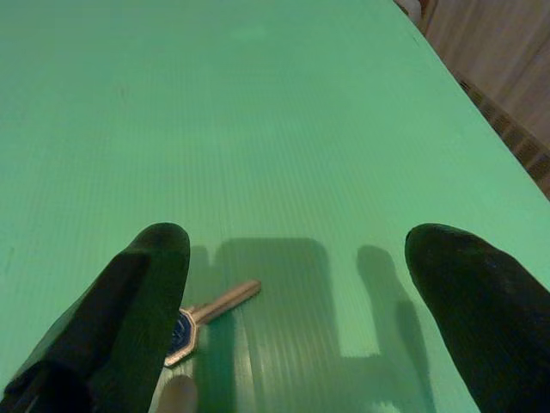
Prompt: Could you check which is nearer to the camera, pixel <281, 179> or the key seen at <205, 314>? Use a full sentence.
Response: Looking at pixel <281, 179> and the key seen at <205, 314>, what sits nearer the lens is the key seen at <205, 314>.

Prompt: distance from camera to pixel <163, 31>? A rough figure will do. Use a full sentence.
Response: Relative to the camera, pixel <163, 31> sits at a depth of 23 centimetres.

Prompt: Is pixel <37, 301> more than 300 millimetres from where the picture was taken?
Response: No

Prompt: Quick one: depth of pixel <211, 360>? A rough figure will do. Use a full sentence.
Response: Relative to the camera, pixel <211, 360> sits at a depth of 12 centimetres.

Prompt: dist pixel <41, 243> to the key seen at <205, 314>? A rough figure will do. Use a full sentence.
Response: The distance separating pixel <41, 243> and the key seen at <205, 314> is roughly 8 centimetres.

